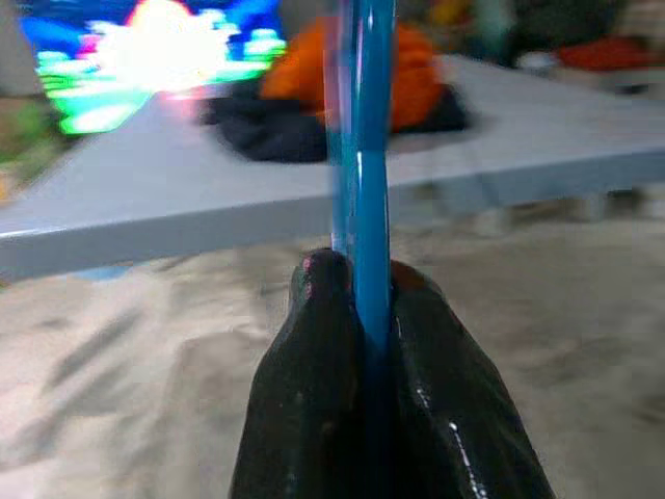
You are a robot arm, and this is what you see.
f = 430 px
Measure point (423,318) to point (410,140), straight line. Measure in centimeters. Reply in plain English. The distance separating point (423,318) and point (410,140) is roughly 41.6cm.
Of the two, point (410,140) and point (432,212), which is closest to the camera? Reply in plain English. Looking at point (410,140) and point (432,212), the camera sits closer to point (432,212).
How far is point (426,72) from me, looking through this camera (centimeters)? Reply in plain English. The camera is separated from point (426,72) by 45.1cm.
